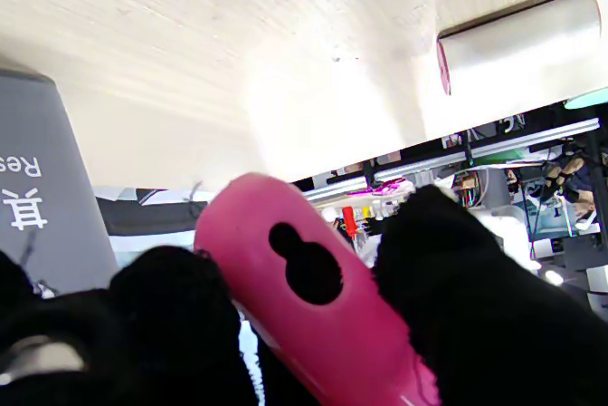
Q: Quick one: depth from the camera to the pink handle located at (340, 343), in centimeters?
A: 10.1 centimeters
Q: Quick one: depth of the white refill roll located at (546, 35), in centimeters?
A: 36.3 centimeters
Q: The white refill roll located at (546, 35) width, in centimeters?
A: 4.3 centimeters
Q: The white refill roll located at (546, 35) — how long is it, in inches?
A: 4.6 inches
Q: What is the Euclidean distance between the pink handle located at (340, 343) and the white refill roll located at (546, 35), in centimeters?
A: 37.7 centimeters
